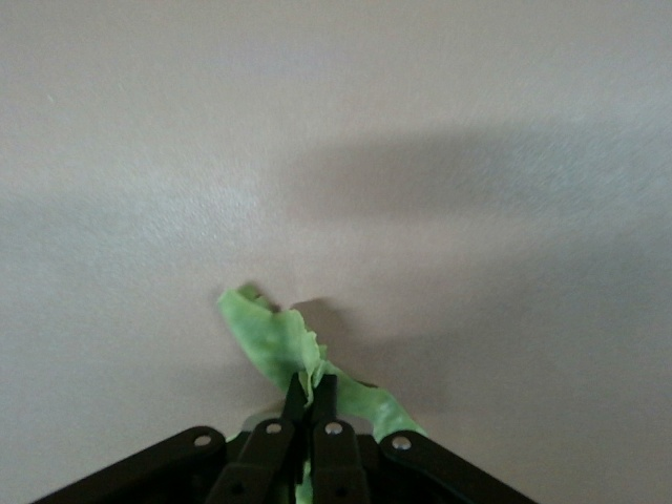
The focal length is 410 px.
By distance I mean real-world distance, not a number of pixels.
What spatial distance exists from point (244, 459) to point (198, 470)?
16 millimetres

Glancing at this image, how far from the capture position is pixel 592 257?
162 millimetres

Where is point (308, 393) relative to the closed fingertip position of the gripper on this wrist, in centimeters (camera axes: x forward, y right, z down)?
(-1.7, -0.1, -1.3)

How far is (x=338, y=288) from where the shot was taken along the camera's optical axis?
167mm

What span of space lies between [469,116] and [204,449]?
144mm

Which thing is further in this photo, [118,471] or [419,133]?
[419,133]

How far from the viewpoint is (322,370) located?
0.516 feet

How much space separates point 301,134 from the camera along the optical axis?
159 mm

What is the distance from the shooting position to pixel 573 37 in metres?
0.15

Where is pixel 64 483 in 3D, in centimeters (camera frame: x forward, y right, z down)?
(18.6, -12.6, 10.4)

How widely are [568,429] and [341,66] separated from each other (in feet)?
0.58

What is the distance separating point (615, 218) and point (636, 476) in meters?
0.11

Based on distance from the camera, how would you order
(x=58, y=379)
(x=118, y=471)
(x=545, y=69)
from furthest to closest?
(x=58, y=379)
(x=545, y=69)
(x=118, y=471)

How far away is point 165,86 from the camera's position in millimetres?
158

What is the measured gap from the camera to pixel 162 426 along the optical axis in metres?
0.18

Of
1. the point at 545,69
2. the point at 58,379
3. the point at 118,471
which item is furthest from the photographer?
the point at 58,379

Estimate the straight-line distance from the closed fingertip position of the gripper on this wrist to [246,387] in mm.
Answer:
32

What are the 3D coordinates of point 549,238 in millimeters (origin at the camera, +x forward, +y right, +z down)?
(162, 84, -7)

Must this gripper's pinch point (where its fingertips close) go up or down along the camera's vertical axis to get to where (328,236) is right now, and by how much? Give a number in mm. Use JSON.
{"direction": "up", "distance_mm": 70}

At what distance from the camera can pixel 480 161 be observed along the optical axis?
158 millimetres

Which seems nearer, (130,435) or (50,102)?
(50,102)

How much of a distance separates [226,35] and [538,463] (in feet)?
0.72

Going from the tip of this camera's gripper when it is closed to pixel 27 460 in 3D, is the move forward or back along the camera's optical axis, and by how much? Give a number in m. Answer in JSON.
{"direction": "forward", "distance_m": 0.020}

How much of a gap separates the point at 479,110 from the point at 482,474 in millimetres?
124

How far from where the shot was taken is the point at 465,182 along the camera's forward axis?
6.27 inches

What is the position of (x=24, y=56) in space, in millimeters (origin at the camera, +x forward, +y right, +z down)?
(158, -123, -78)
